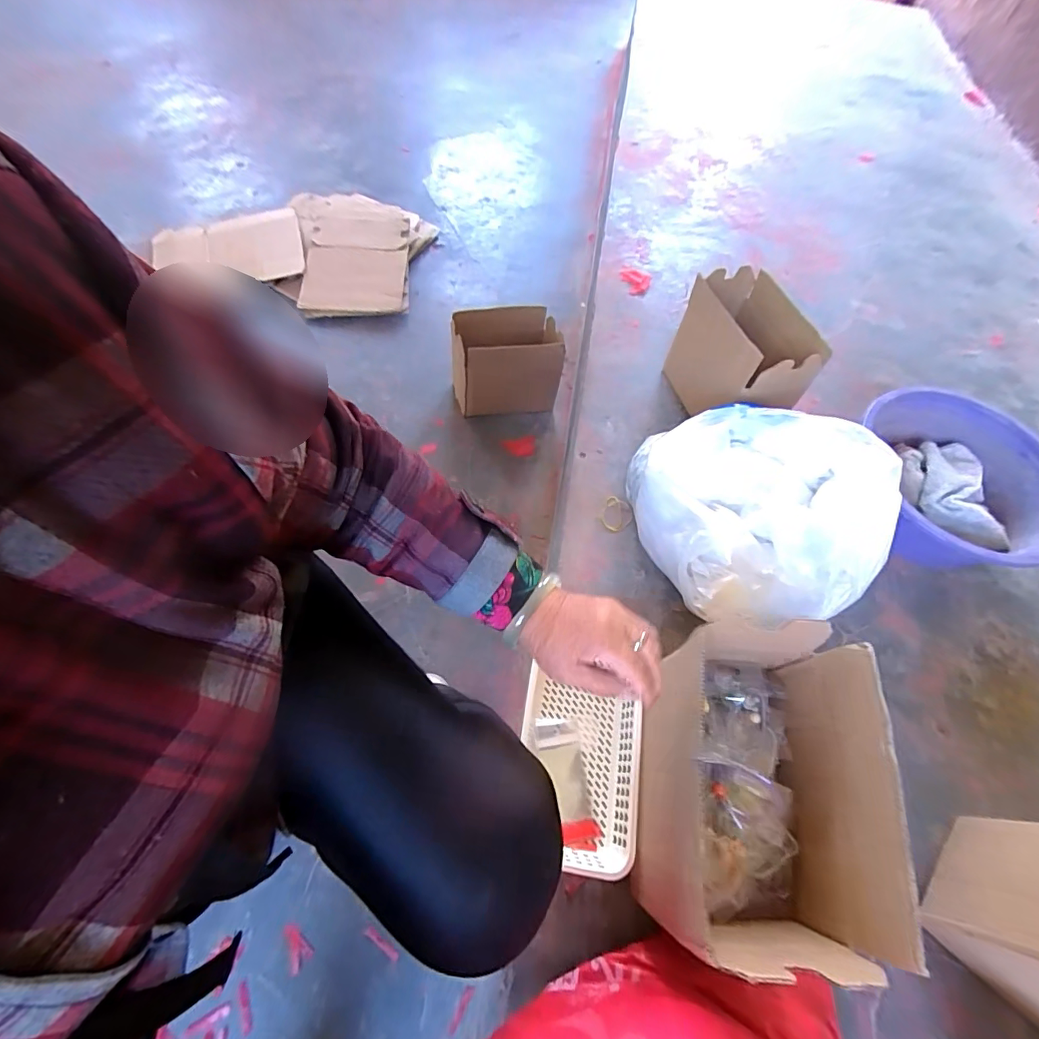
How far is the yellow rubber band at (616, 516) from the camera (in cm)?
71.0
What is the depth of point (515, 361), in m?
0.912
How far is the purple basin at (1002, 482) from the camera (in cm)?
68.9
